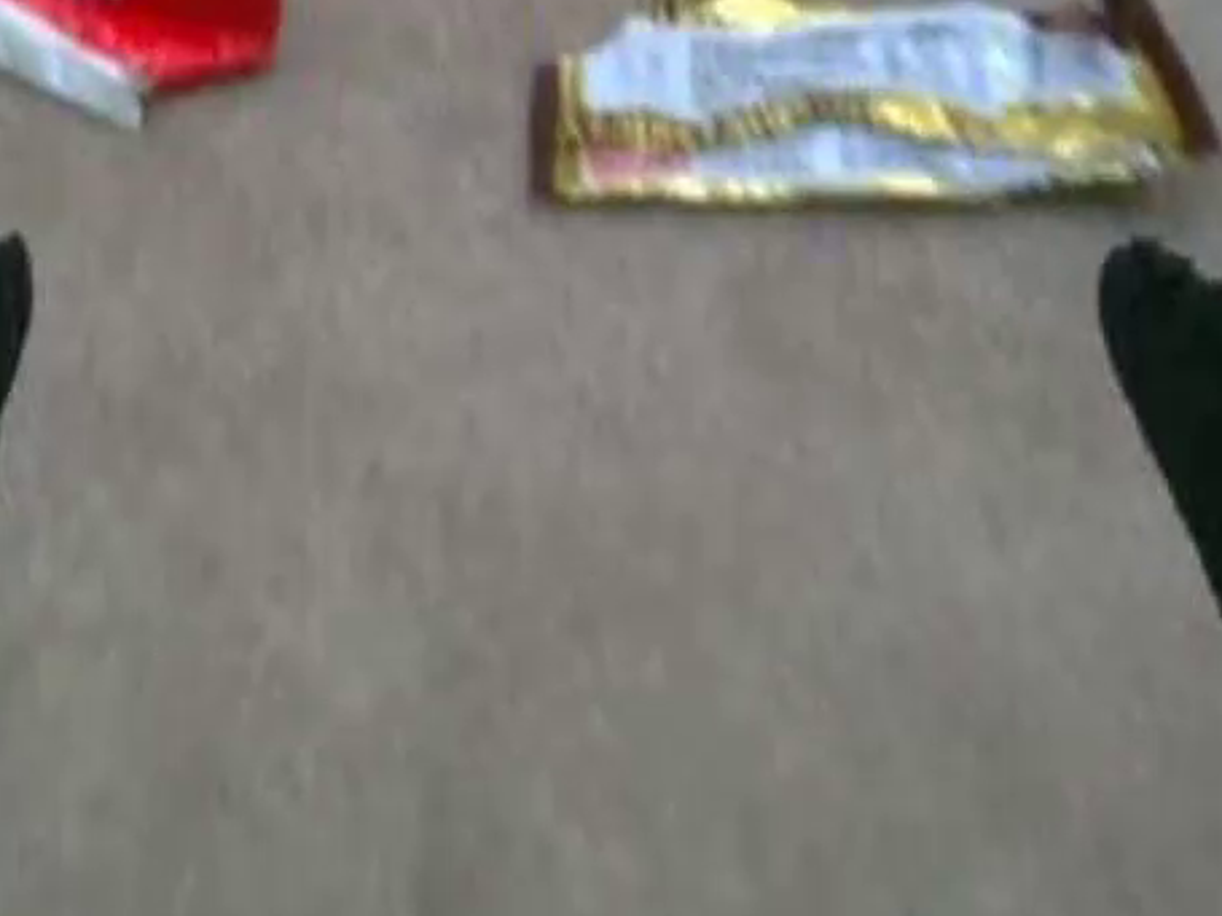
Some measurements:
From the viewpoint of this photo, the snack wrapper at pixel (x=742, y=92) is 0.413 m away.
To fit around the snack wrapper at pixel (x=742, y=92), the fingers should spread 0.057 m.
The estimated length of the snack wrapper at pixel (x=742, y=92) is 0.204 m.
